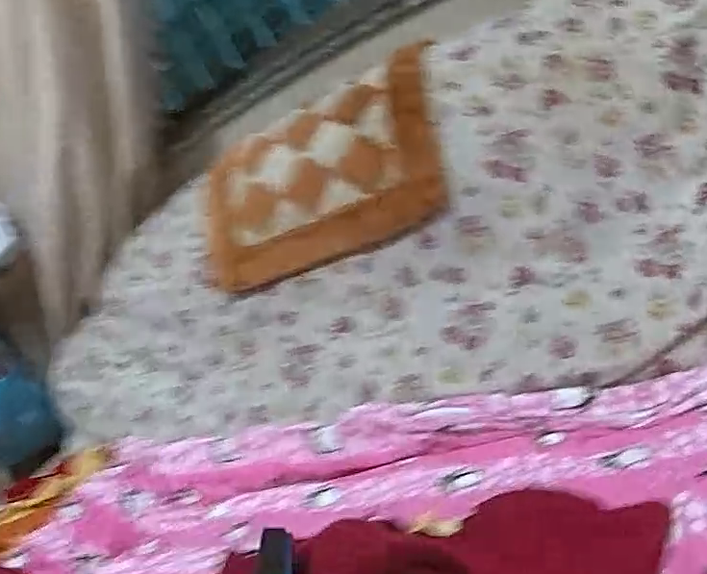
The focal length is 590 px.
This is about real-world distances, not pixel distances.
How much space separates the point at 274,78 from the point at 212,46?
0.404m

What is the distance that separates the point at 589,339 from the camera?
609mm

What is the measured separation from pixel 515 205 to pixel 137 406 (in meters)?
0.732

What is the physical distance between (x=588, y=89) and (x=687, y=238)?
0.210 metres

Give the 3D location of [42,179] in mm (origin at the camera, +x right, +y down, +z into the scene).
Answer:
(-668, -262, 1154)

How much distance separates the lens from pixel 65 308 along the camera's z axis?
1208mm

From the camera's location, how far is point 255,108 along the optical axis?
3.819ft

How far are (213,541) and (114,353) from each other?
21.25 inches

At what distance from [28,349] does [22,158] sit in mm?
573

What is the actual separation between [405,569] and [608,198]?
648 mm

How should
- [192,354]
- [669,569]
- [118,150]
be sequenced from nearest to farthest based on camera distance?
[669,569], [192,354], [118,150]

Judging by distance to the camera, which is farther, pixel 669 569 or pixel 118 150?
pixel 118 150

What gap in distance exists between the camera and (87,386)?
43.21 inches

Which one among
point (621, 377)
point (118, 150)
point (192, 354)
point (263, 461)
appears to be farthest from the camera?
point (118, 150)

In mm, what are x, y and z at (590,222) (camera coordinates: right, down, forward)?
(277, -84, 654)

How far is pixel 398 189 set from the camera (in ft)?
2.496

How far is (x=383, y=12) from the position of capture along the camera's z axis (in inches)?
40.57

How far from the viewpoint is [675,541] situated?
1.075 feet

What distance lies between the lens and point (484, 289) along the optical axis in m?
0.718

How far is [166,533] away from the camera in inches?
30.03

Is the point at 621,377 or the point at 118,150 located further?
the point at 118,150

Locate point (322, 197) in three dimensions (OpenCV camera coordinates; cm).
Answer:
(-4.2, -12.6, 82.1)

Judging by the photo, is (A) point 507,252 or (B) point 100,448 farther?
(B) point 100,448
